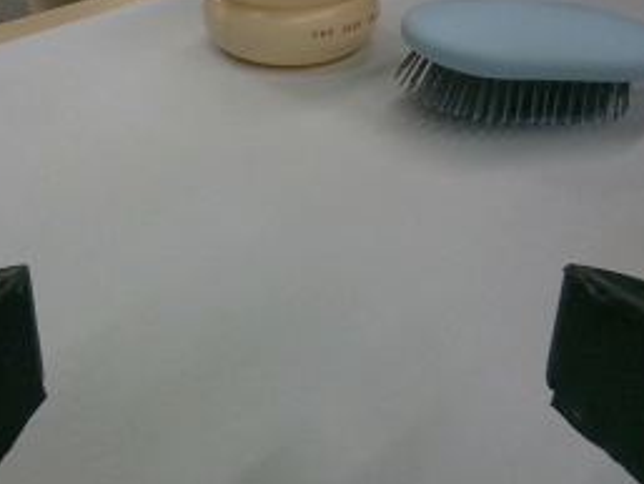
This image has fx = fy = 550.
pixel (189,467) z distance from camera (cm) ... 13.8
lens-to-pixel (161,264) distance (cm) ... 19.1
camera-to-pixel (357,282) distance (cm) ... 19.2
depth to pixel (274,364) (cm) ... 16.4
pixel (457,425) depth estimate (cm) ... 15.5
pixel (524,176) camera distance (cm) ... 24.5
